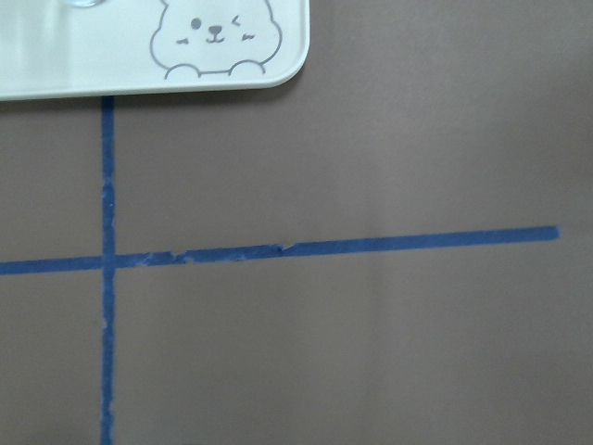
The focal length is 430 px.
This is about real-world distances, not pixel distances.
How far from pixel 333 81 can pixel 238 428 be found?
0.860 feet

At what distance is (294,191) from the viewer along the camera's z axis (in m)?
0.318

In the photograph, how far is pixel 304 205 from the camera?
0.316m

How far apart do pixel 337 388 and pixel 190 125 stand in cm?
22.2

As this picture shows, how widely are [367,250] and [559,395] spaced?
160 mm

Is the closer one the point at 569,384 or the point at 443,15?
the point at 569,384

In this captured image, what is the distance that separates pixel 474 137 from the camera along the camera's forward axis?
31.4 centimetres

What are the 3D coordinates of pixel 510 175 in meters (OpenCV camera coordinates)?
(0.153, -0.033, 0.309)

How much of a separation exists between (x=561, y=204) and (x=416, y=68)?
0.144m

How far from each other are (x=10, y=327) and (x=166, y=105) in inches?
8.02

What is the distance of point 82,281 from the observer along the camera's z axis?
12.57 inches

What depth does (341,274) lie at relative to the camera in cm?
30.7

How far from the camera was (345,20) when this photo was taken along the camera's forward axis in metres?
0.332

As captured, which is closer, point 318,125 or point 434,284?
point 434,284

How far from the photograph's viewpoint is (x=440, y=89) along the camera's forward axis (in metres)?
0.320

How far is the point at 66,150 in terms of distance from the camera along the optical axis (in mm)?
333

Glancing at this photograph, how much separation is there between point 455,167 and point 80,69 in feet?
0.982

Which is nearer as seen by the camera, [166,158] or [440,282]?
[440,282]

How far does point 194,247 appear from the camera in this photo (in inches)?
12.47

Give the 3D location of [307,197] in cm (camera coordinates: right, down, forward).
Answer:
(0.7, -1.8, 31.6)

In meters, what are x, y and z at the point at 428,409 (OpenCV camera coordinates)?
(0.089, 0.129, 0.292)
